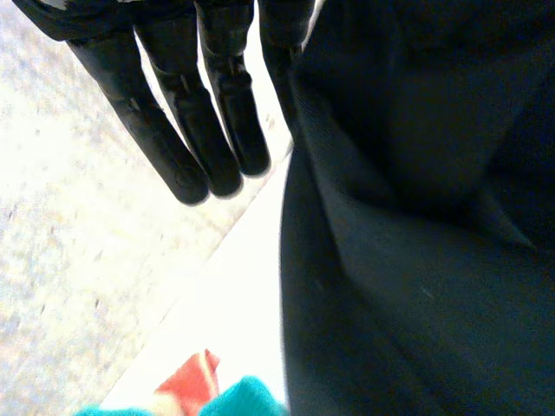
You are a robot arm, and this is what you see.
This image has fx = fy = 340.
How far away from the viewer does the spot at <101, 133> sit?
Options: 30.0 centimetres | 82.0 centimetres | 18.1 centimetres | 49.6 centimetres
49.6 centimetres
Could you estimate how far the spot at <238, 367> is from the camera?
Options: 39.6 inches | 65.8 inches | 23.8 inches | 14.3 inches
14.3 inches
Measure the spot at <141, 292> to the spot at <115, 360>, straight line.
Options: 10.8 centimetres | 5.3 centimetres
10.8 centimetres
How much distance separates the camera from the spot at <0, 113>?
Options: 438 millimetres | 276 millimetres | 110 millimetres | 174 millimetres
438 millimetres
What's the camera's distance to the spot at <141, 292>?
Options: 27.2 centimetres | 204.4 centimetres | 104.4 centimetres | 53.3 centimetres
53.3 centimetres
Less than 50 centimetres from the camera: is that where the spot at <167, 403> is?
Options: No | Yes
Yes
